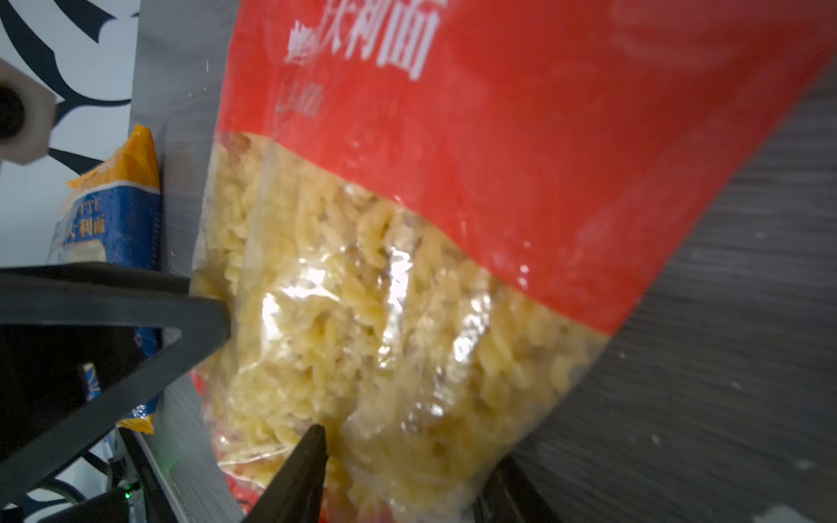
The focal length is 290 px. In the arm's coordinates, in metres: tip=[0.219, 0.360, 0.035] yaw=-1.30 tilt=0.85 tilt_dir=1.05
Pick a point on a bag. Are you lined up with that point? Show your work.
Bag: pixel (399, 246)
Spot straight below the gripper: (396, 431)
Offset right in the picture ≈ 0.022 m
Offset up in the picture ≈ 0.052 m
Picture right, in the arm's axes = (cos(yaw), sin(yaw)) = (cos(-1.30), sin(-1.30)) = (0.267, -0.964)
Picture up, in the arm's axes = (-sin(yaw), cos(yaw)) = (0.964, 0.267)
Move = offset right × picture right + offset up × picture up = 0.022 × (0.267, -0.964) + 0.052 × (0.964, 0.267) = (0.056, -0.007) m
Target = tip + move = (0.219, 0.360) + (0.056, -0.007) = (0.275, 0.353) m
Distance to move = √(0.056² + (-0.007)²) = 0.056 m
Lined up (within 0.02 m)? 0.056 ≥ 0.02, so no
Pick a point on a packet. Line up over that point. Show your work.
Packet: pixel (109, 224)
Spot straight below the gripper: (396, 431)
Offset right in the picture ≈ -0.312 m
Offset up in the picture ≈ 0.104 m
Picture right, in the arm's axes = (cos(yaw), sin(yaw)) = (cos(-1.30), sin(-1.30)) = (0.267, -0.964)
Picture up, in the arm's axes = (-sin(yaw), cos(yaw)) = (0.964, 0.267)
Move = offset right × picture right + offset up × picture up = -0.312 × (0.267, -0.964) + 0.104 × (0.964, 0.267) = (0.017, 0.329) m
Target = tip + move = (0.219, 0.360) + (0.017, 0.329) = (0.236, 0.689) m
Distance to move = √(0.017² + 0.329²) = 0.329 m
Lined up to begin with (within 0.02 m)? 0.329 ≥ 0.02, so no
